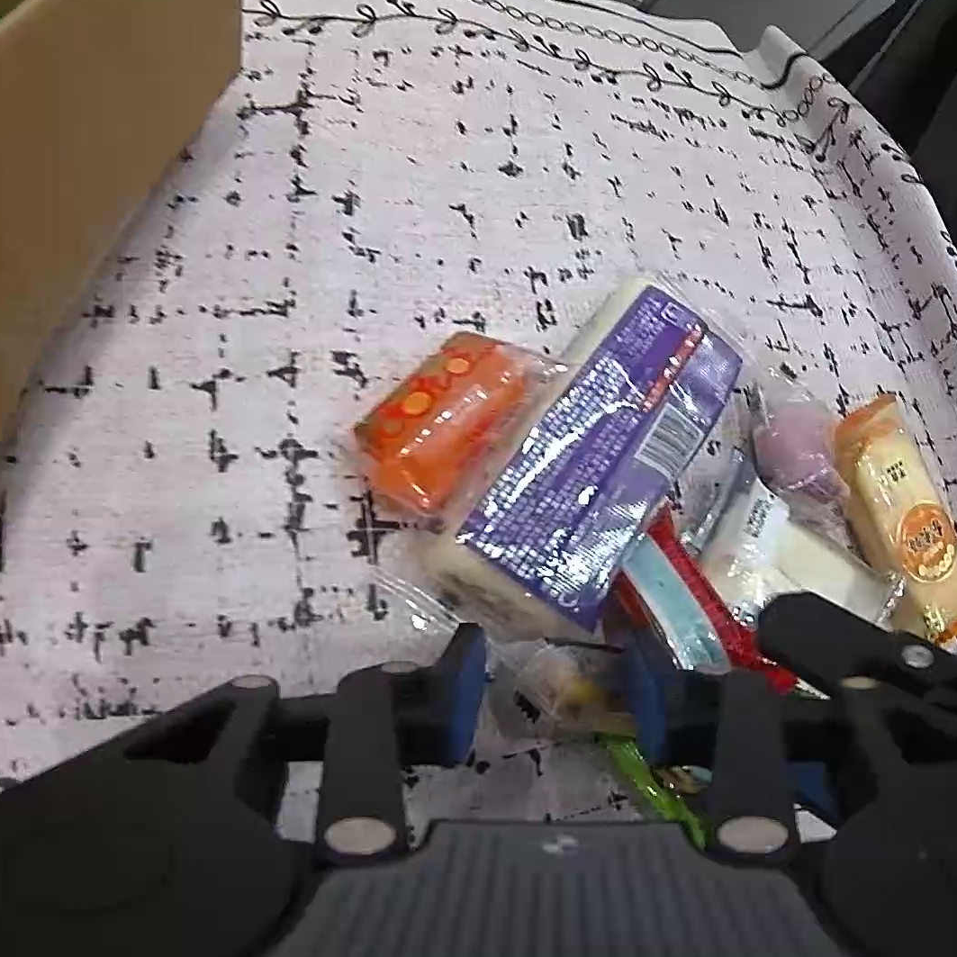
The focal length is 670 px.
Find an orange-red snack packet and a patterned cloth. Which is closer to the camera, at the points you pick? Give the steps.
Orange-red snack packet: pixel (436, 426), depth ~ 16.2 cm
Patterned cloth: pixel (430, 149), depth ~ 21.8 cm
Comparison: 16.2 < 21.8
Closer: orange-red snack packet
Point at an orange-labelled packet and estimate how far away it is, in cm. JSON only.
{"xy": [901, 519], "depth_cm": 22.9}
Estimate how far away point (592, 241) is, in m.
0.232
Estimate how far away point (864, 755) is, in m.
0.072
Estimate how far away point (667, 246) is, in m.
0.247
